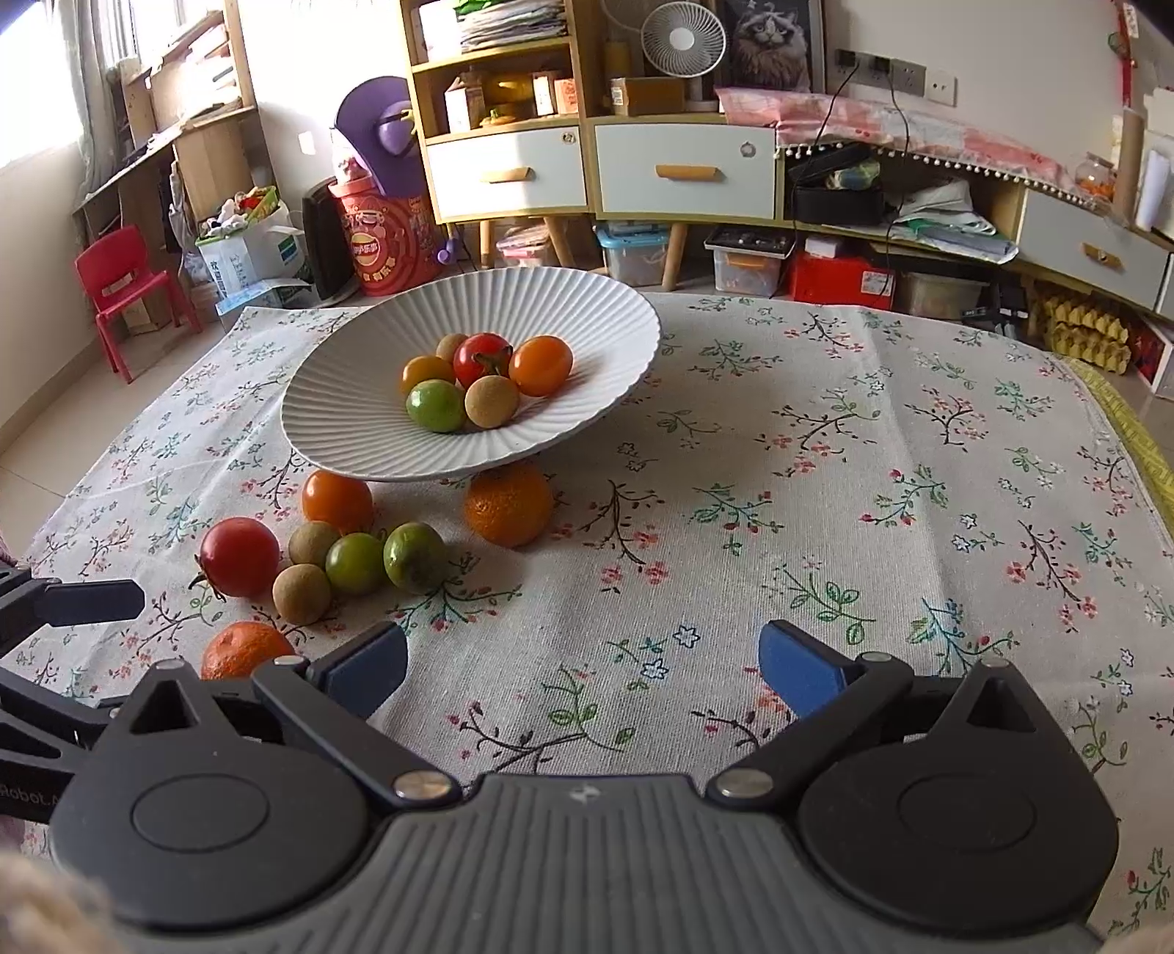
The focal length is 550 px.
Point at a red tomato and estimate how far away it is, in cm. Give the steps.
Pixel: (483, 356)
Endpoints: (453, 368), (510, 347)
Size in pixels = √((510 − 453)² + (368 − 347)²) = 61 px
True size ≈ 3.3 cm
Depth = focal length × true size ÷ size in pixels = 550 × 3.3 ÷ 61 = 29.8 cm
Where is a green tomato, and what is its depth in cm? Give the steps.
Pixel: (434, 402)
Endpoints: (435, 379), (435, 431)
Size in pixels = 431 − 379 = 52 px
True size ≈ 2.7 cm
Depth = focal length × true size ÷ size in pixels = 550 × 2.7 ÷ 52 = 28.6 cm
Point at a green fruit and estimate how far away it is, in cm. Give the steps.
Pixel: (413, 551)
Endpoints: (415, 522), (415, 594)
Size in pixels = 594 − 522 = 72 px
True size ≈ 2.8 cm
Depth = focal length × true size ÷ size in pixels = 550 × 2.8 ÷ 72 = 21.4 cm
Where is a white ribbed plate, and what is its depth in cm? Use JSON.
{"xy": [344, 415], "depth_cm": 27.4}
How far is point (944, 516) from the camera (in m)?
0.203
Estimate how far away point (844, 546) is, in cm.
20.4
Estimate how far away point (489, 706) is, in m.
0.175
